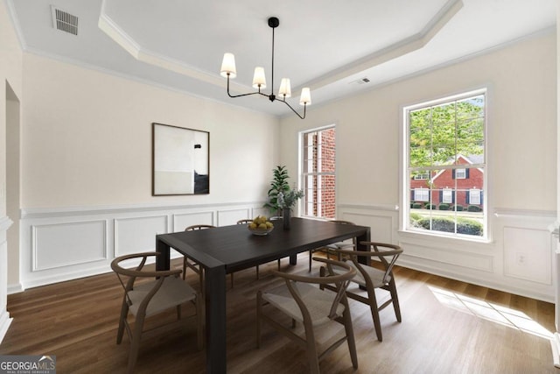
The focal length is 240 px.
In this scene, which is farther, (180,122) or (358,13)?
(180,122)

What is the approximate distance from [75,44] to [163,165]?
1782mm

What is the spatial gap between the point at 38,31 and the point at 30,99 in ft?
2.60

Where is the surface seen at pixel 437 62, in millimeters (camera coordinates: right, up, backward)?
(2085, 1649, -3250)

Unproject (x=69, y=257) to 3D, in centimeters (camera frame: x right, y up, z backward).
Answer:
(-271, -90, -316)

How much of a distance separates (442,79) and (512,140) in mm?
1166

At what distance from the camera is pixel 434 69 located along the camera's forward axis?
3389 millimetres

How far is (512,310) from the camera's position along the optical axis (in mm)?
2410

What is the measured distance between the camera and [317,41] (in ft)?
9.76

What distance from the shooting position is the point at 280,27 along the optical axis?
2709 millimetres

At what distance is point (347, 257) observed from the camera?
114 inches

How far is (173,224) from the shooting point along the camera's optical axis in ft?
13.4

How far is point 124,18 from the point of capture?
101 inches

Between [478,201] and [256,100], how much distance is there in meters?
3.78

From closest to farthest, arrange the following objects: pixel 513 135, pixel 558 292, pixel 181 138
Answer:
pixel 558 292
pixel 513 135
pixel 181 138

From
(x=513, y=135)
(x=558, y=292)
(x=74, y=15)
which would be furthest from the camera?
(x=513, y=135)

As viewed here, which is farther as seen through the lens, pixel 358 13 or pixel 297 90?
pixel 297 90

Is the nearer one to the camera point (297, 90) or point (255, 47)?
point (255, 47)

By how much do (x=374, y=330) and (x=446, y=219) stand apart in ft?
6.99

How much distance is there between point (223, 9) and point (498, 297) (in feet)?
13.8

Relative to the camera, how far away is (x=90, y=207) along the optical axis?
10.8 ft

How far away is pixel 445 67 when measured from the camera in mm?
3293

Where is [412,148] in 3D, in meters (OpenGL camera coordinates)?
(2.00, 0.58, -3.70)
